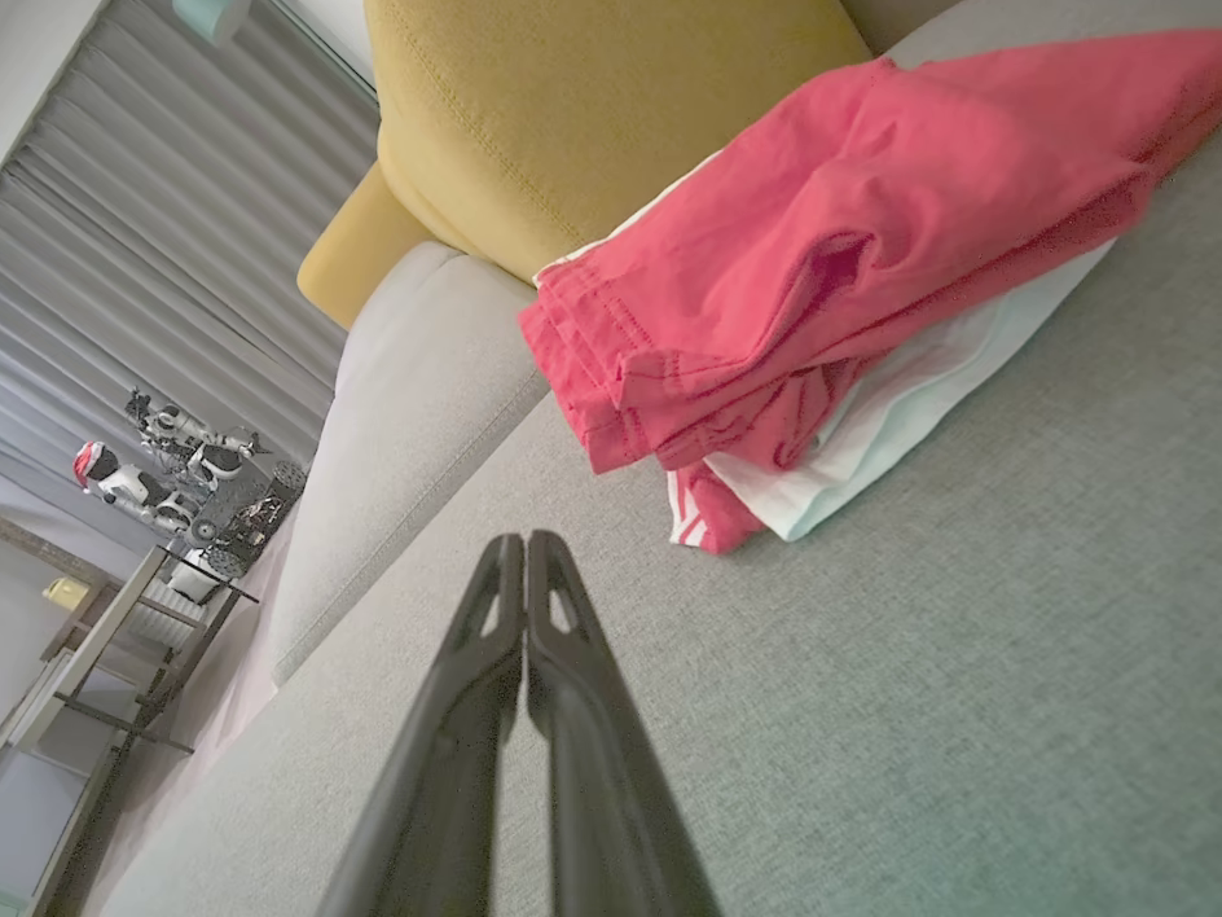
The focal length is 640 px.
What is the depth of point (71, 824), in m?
2.18
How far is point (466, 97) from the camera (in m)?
0.50
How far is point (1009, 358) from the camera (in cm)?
17.8
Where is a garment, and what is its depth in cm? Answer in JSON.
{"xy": [855, 283], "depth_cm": 16.5}
